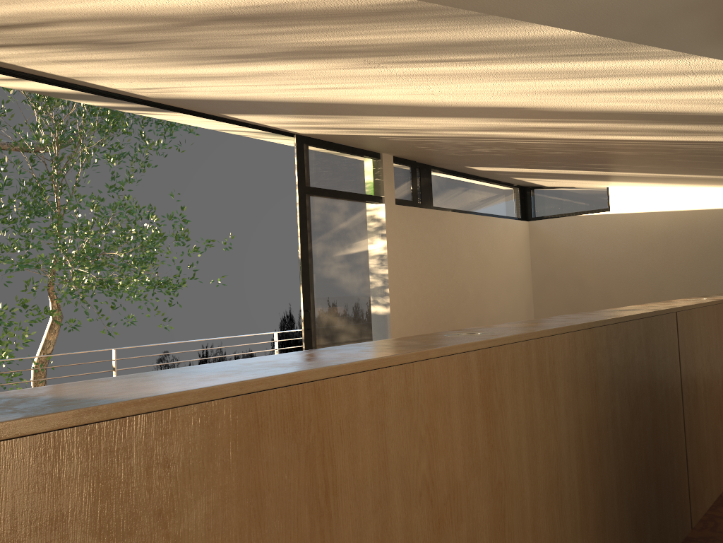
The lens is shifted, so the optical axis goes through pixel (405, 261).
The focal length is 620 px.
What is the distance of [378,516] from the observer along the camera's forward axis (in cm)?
117

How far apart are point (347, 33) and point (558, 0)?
0.84 m

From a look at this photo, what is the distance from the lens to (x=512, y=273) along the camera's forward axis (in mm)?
7967

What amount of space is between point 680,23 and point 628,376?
4.12 ft

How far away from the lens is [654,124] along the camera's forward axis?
376cm

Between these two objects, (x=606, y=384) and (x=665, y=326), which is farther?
(x=665, y=326)

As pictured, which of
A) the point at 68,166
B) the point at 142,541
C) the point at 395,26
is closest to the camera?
the point at 142,541

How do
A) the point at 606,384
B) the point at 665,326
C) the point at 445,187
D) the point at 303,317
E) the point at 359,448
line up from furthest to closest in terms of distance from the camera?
the point at 445,187, the point at 303,317, the point at 665,326, the point at 606,384, the point at 359,448

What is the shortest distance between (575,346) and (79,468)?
4.85ft

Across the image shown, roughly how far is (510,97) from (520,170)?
336 cm

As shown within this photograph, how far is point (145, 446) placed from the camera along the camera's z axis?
83cm

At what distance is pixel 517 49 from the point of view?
8.20 ft

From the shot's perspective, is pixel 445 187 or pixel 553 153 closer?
pixel 553 153

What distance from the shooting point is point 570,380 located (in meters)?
1.88

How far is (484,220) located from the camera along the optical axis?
296 inches

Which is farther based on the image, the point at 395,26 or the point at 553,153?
the point at 553,153

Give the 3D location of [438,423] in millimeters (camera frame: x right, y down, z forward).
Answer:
(70, 345, 1339)

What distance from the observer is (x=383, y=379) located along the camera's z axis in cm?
121

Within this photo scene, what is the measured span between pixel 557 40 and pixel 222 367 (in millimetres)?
1823

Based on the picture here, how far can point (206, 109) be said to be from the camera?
14.5 feet

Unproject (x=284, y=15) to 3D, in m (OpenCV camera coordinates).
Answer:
(-0.44, -0.91, 2.31)

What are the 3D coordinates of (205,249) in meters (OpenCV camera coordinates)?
(-2.58, -0.17, 8.08)

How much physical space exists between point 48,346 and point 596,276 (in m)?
7.89
